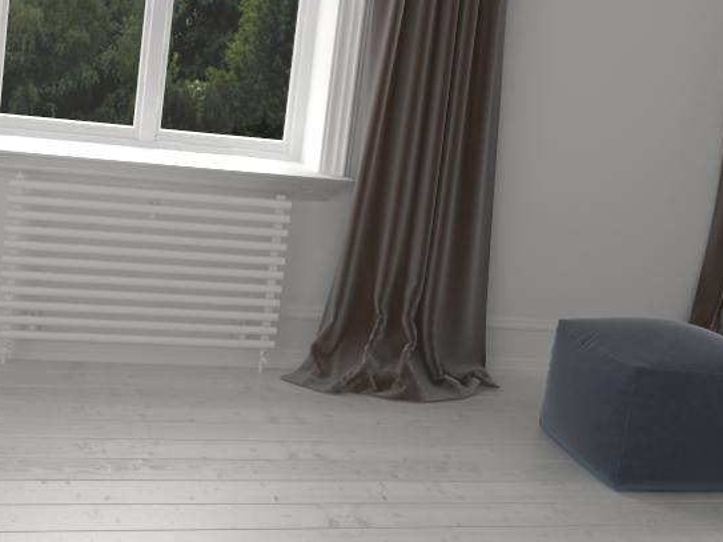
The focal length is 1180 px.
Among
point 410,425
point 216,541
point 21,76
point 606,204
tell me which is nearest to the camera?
point 216,541

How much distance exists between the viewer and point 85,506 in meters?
2.84

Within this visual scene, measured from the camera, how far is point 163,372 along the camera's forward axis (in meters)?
3.91

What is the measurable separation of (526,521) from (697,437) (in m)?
0.59

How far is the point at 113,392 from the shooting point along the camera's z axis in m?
3.66

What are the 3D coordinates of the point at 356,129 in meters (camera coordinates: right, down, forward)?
(-0.02, -0.48, 4.01)

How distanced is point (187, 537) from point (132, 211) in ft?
4.37

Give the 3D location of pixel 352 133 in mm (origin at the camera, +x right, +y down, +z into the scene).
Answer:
(-32, -467, 4004)

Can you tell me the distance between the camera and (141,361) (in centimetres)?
398

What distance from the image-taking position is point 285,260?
4.05 m

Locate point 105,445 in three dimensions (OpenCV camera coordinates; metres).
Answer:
(-0.68, 0.46, 3.23)

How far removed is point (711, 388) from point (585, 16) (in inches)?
59.2

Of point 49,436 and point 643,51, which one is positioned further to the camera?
point 643,51

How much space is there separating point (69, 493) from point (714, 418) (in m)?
1.73

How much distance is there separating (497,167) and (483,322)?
56 centimetres

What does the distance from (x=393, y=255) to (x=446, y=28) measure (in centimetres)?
77

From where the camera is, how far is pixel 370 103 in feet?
12.7

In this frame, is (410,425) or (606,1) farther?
(606,1)

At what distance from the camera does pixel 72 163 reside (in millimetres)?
3731

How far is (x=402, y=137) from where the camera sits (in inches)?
153

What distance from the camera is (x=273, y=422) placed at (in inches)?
140

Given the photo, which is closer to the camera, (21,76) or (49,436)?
(49,436)

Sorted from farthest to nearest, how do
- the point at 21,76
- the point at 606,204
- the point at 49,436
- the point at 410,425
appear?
the point at 606,204 > the point at 21,76 > the point at 410,425 > the point at 49,436
